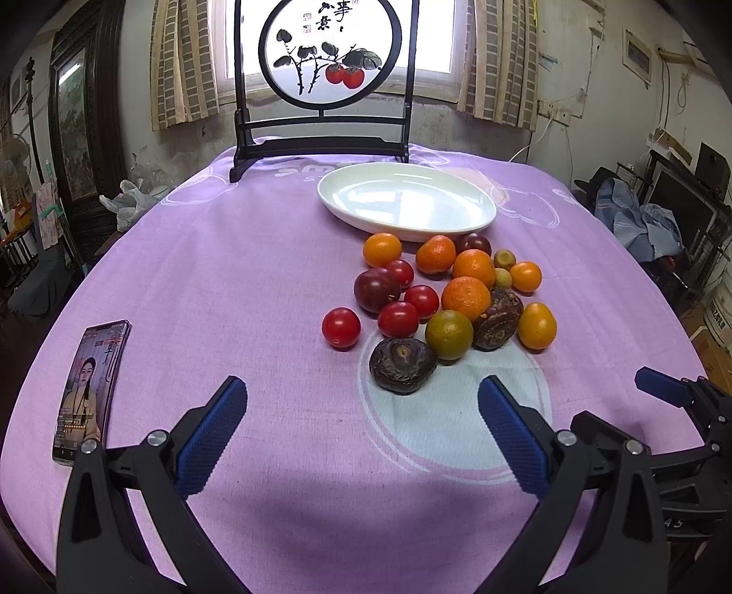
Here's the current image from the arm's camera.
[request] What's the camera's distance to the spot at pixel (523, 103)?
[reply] Approx. 73.7cm
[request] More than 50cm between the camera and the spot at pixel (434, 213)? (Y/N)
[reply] N
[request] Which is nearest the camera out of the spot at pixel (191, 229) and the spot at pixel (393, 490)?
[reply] The spot at pixel (393, 490)
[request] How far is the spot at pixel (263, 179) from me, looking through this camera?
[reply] Approx. 46.6cm
